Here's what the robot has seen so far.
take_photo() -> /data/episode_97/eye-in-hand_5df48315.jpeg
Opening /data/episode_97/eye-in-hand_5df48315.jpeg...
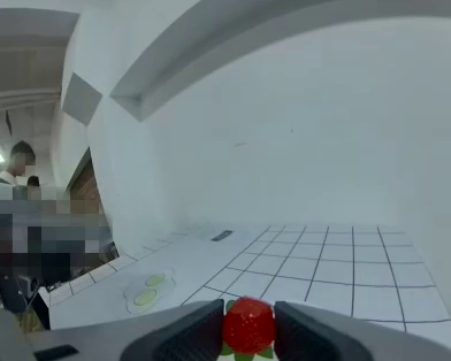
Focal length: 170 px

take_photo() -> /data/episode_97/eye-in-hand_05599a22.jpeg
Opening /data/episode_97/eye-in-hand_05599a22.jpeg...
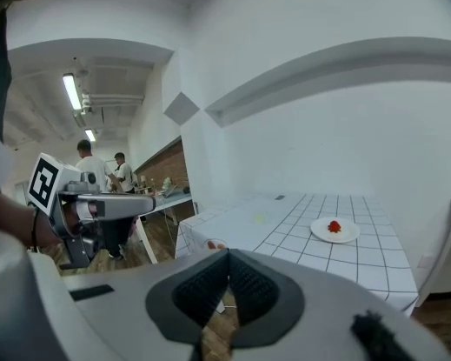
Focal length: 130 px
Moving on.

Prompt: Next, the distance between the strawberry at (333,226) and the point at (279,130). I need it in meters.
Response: 0.637 m.

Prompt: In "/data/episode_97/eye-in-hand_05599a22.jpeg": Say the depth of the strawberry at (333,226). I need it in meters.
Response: 0.306 m.

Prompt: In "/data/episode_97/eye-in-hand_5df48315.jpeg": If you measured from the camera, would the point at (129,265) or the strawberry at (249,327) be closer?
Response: The strawberry at (249,327).

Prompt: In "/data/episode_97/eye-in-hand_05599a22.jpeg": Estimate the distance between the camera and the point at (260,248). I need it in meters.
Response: 0.326 m.

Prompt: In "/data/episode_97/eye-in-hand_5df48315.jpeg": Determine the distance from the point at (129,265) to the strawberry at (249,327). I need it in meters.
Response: 0.490 m.

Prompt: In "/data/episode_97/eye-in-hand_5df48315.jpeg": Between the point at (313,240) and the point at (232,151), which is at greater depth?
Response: The point at (232,151).

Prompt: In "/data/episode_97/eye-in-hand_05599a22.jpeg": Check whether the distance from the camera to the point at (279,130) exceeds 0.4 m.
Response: Yes.

